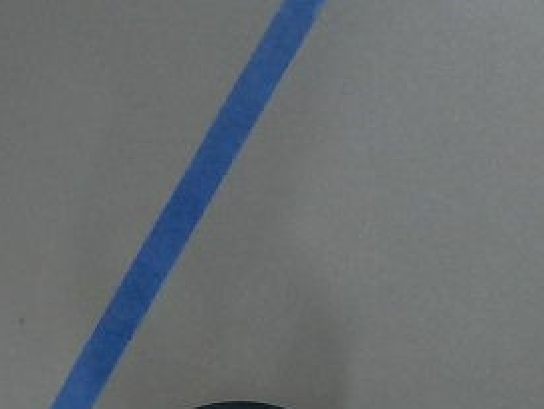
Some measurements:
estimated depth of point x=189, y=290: 24.7cm
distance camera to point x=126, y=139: 24.3cm
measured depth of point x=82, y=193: 24.1cm
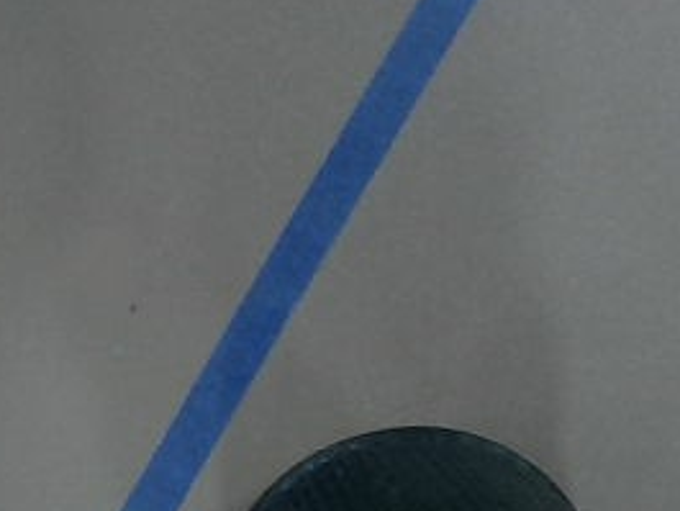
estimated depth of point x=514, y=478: 22.7cm
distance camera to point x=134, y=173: 23.0cm
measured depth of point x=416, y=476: 21.4cm
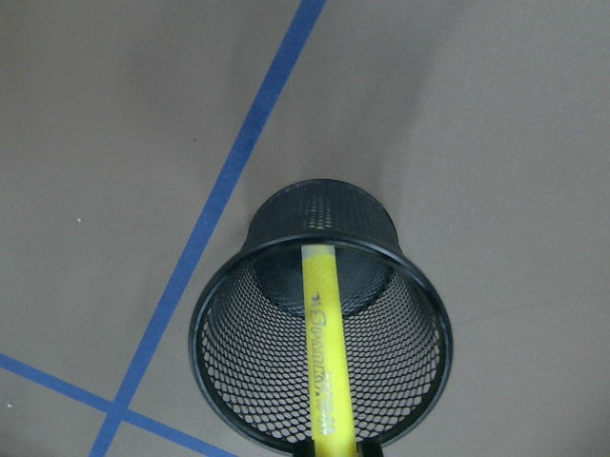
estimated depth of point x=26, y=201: 23.7cm
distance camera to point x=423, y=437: 27.5cm
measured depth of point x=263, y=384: 18.4cm
